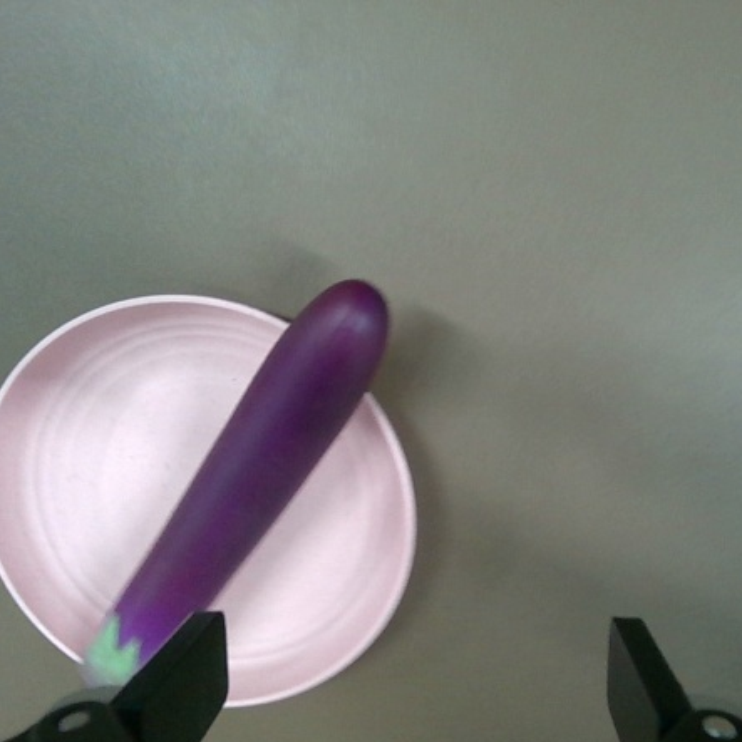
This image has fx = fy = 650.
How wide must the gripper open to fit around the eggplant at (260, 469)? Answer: About 38 mm
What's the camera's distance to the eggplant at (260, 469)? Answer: About 254 mm
